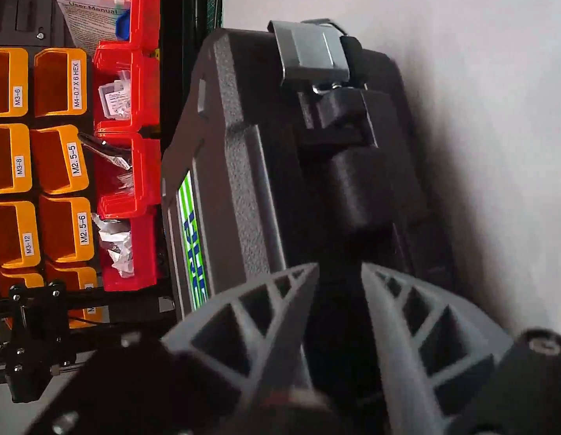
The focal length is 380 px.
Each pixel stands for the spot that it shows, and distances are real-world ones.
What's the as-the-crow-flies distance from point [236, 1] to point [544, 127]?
Straight line: 40.8 centimetres.
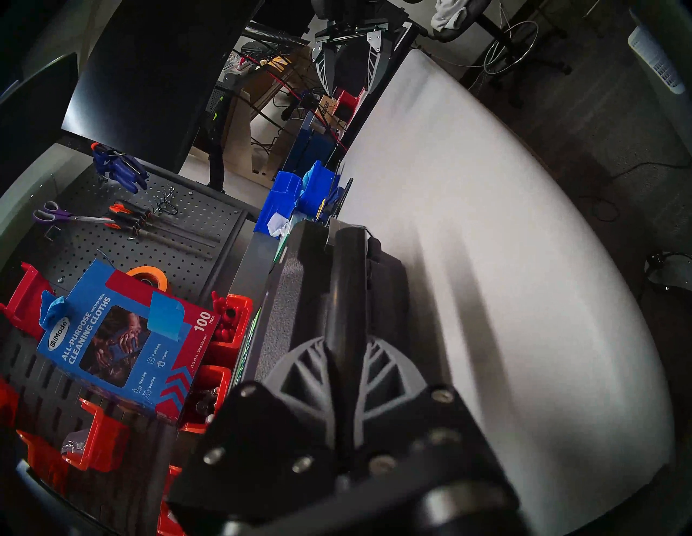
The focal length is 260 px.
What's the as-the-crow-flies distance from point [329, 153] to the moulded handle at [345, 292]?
Straight line: 93.6 centimetres.
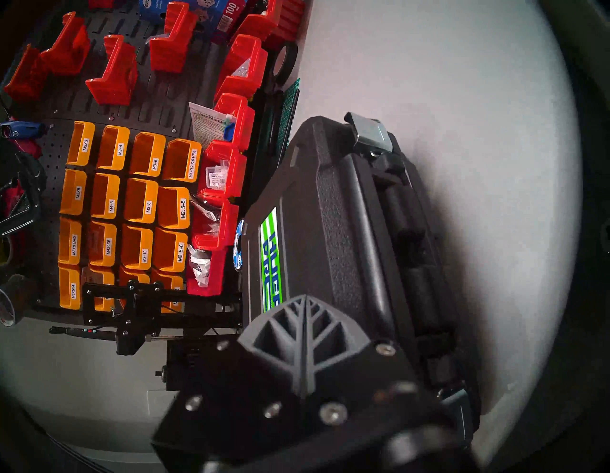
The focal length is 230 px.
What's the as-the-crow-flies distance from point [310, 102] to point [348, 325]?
Straight line: 44.3 centimetres.
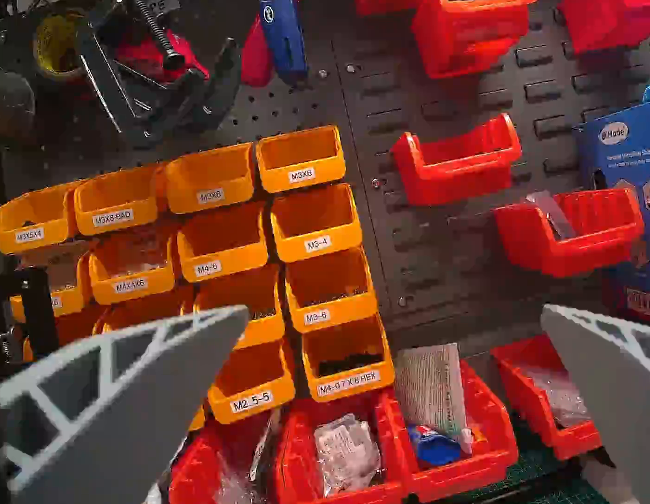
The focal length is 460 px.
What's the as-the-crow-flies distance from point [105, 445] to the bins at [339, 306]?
Straight line: 41.7 centimetres.
